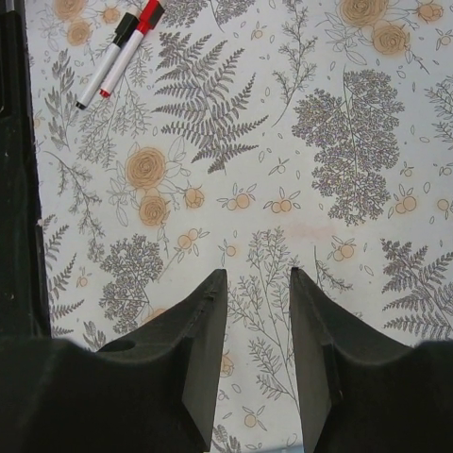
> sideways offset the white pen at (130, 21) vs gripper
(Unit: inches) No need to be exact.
Around 5in left.
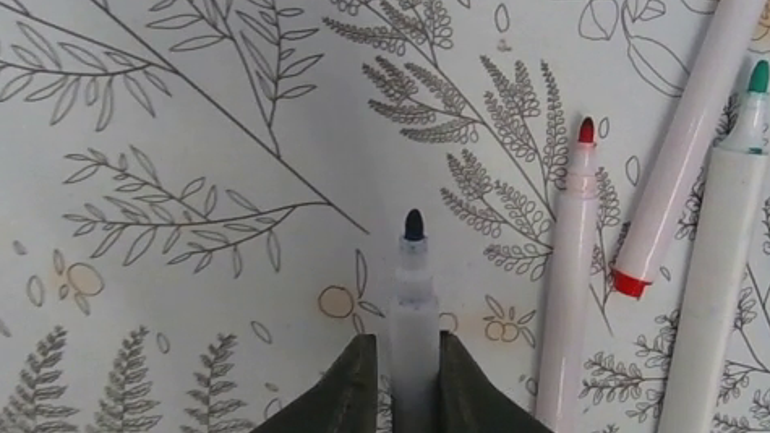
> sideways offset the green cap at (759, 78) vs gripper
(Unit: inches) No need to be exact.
Around 3in right.
